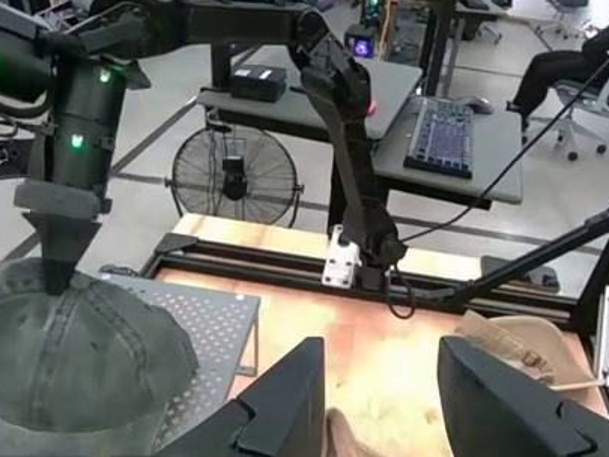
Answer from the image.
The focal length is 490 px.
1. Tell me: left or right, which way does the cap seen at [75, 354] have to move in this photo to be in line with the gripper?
right
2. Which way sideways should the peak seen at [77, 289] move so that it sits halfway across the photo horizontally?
right
